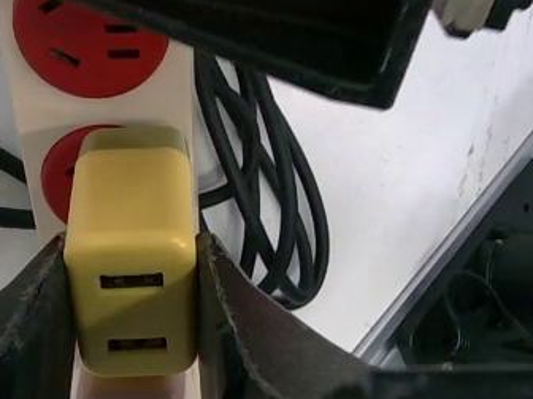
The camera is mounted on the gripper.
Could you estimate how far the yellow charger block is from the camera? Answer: 120 millimeters
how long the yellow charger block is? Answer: 56 millimeters
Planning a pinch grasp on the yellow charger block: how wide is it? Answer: 25 millimeters
